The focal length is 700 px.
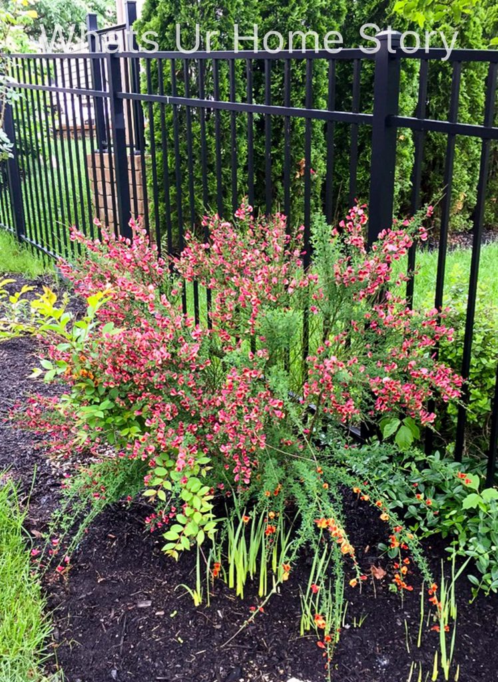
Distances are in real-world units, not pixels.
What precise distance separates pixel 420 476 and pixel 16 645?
58.3 inches

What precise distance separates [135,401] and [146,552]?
1.94 ft

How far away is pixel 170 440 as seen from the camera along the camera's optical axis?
233cm

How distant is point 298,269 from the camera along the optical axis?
2.68m

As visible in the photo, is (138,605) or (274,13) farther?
(274,13)

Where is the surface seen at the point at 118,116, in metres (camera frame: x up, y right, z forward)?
(1.51, -0.88, 4.69)

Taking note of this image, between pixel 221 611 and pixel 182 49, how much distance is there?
477cm

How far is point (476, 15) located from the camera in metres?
6.80

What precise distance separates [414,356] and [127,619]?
1.32 meters

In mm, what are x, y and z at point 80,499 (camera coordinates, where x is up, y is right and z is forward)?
(-670, -715, 2955)

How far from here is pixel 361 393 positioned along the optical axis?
243 cm

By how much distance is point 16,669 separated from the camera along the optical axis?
84.4 inches

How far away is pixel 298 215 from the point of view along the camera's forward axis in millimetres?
6629

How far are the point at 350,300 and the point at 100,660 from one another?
143 centimetres

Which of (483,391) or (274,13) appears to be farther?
(274,13)

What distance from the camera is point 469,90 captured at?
709 centimetres

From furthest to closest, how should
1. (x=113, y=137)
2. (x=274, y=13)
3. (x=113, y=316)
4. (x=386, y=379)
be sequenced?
(x=274, y=13), (x=113, y=137), (x=113, y=316), (x=386, y=379)

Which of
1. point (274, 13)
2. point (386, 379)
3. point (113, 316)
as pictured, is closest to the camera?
point (386, 379)

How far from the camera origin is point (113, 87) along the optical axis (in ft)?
14.9

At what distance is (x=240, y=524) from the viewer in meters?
2.41

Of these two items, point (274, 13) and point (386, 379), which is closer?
point (386, 379)

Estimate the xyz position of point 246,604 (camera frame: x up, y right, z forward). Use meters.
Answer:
(-0.90, -0.01, 2.38)

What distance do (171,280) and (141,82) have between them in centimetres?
372
